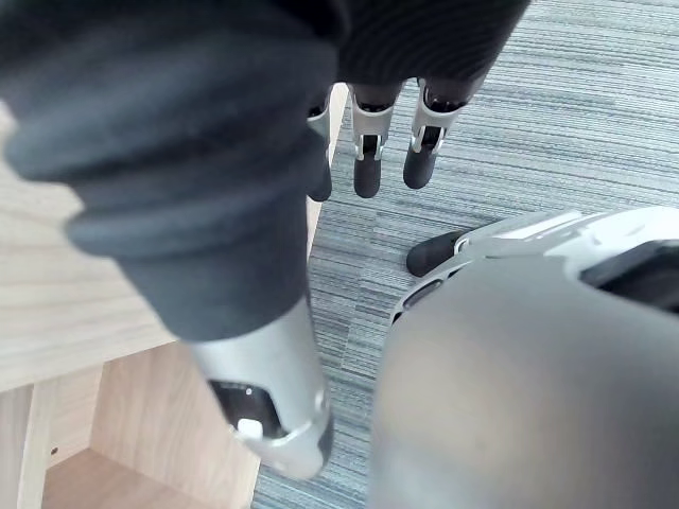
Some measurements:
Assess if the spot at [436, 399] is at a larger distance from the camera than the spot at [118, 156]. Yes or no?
yes
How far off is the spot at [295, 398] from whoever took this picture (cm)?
5.4 cm
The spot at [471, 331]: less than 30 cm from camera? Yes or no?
yes
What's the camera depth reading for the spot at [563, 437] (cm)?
7.9 cm
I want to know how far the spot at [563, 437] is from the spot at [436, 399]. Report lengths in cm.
3.4 cm
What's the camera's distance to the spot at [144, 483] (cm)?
60.5 cm
